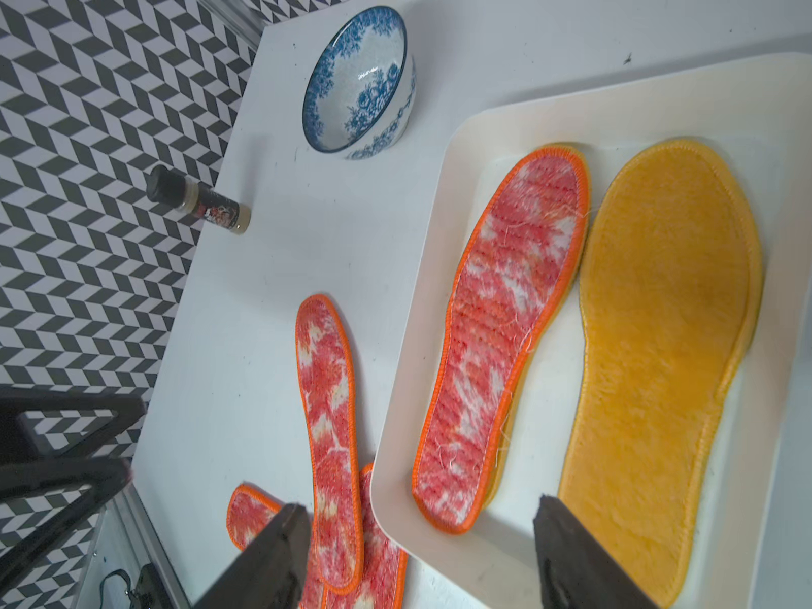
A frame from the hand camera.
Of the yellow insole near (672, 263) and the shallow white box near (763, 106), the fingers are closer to the yellow insole.
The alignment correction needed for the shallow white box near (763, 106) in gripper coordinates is 18 cm right and 10 cm up.
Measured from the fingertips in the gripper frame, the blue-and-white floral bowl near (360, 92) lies 4 cm left, 12 cm up and 33 cm forward.
